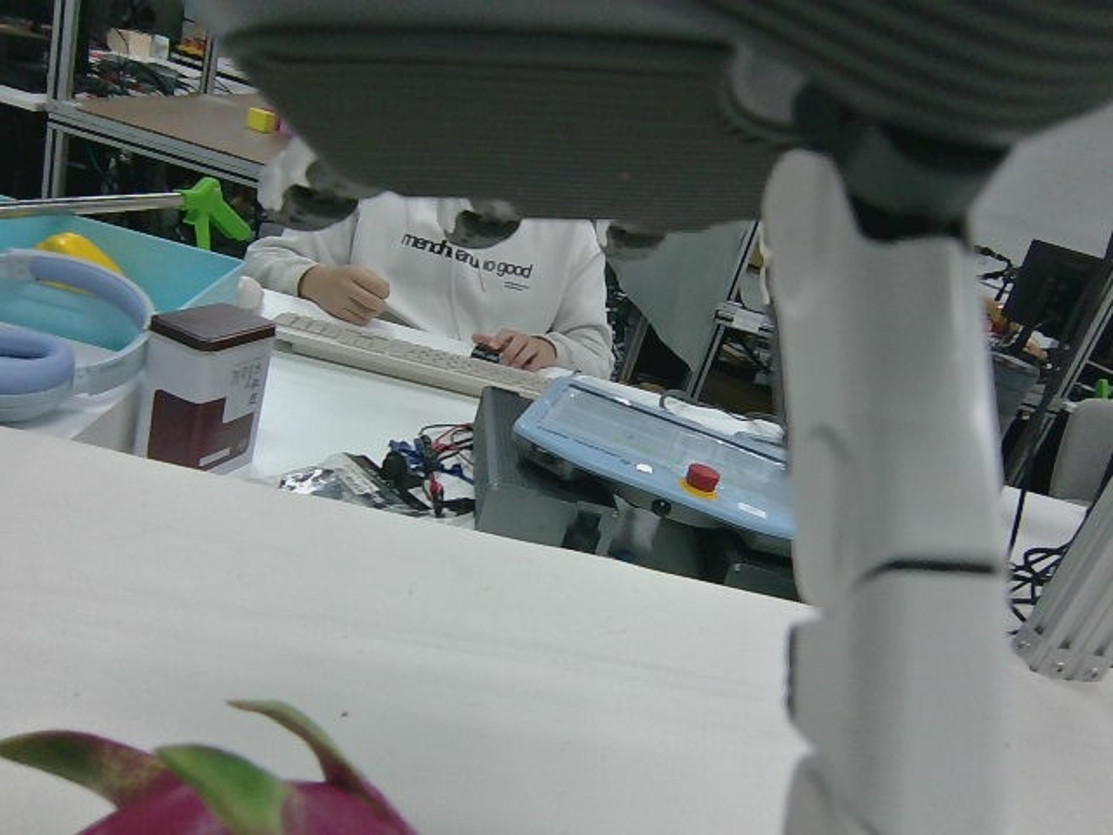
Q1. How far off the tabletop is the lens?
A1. about 288 millimetres

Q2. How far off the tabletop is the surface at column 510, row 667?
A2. about 0 millimetres

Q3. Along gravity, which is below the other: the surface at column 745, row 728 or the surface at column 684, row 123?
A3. the surface at column 745, row 728

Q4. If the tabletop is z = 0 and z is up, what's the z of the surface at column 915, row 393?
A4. about 271 millimetres

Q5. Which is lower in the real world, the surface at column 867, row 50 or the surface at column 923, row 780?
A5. the surface at column 923, row 780

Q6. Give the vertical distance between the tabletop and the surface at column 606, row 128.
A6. about 286 millimetres

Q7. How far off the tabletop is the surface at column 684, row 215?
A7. about 277 millimetres

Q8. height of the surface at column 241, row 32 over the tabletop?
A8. about 283 millimetres

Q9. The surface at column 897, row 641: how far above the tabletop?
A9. about 243 millimetres

